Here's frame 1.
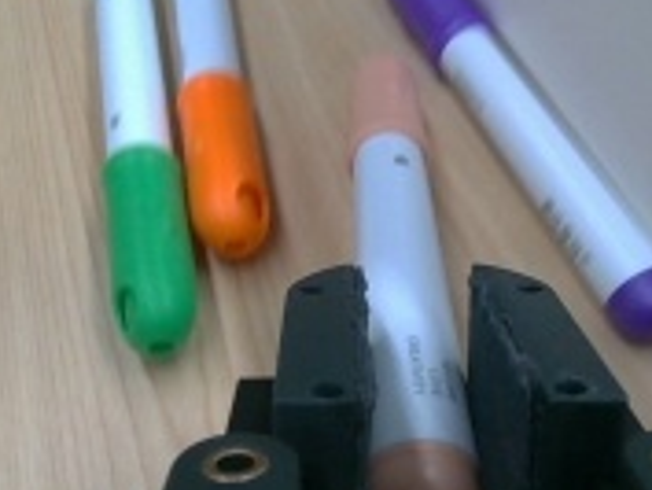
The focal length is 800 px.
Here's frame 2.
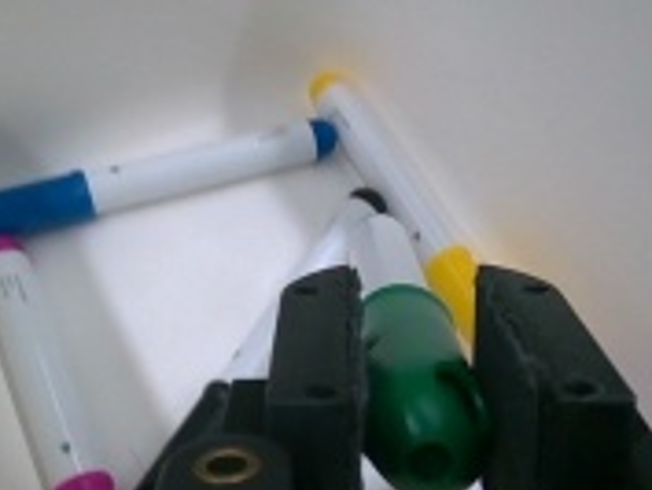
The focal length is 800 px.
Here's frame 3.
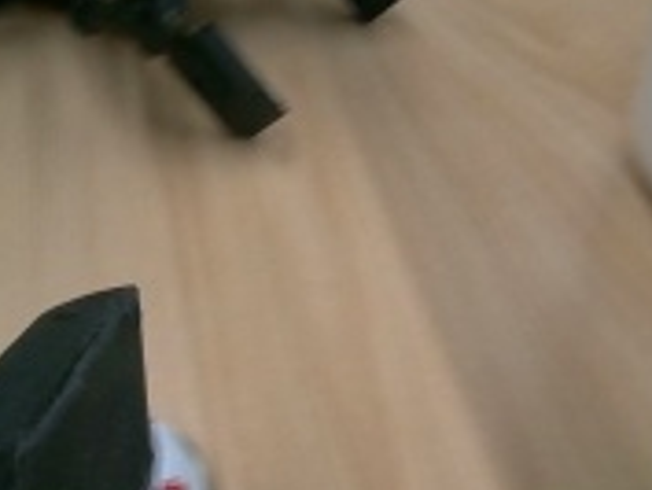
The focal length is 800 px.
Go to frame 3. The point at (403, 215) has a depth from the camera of 26.1 centimetres.
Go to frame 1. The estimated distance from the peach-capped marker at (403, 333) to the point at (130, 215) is 7.4 centimetres.
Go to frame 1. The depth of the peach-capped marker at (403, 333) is 10.7 centimetres.
